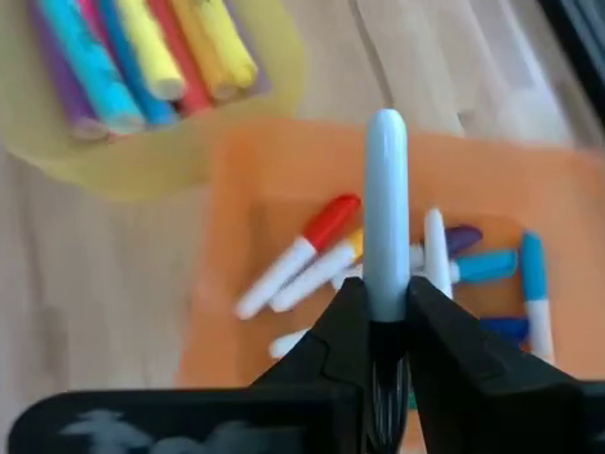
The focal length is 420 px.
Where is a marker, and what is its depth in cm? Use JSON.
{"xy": [325, 225], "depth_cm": 22.8}
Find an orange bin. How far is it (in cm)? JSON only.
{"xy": [503, 187], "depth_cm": 22.9}
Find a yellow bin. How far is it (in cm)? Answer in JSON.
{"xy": [137, 167], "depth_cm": 20.0}
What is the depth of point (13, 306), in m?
0.20
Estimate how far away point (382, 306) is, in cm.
9.6
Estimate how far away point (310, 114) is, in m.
0.26
